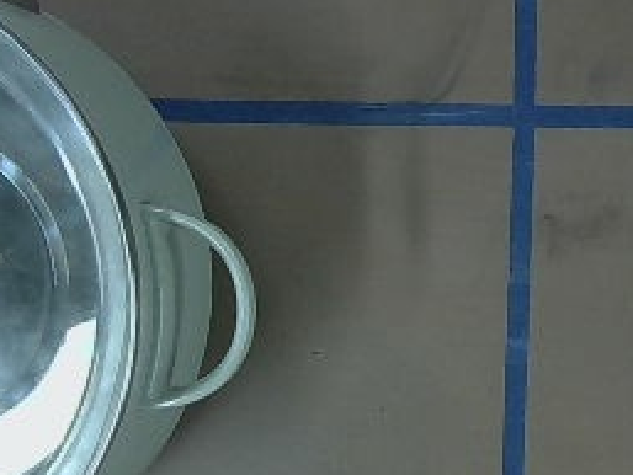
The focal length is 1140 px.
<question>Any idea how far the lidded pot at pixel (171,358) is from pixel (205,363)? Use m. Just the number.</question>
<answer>0.083</answer>
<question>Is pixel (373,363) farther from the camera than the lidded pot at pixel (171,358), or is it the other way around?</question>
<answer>pixel (373,363)</answer>
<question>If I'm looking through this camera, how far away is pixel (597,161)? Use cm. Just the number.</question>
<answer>50.5</answer>
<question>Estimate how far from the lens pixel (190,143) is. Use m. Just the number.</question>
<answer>0.525</answer>
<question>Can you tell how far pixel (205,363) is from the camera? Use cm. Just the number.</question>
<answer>52.6</answer>
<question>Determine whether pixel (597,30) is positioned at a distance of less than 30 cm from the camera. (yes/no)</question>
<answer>no</answer>
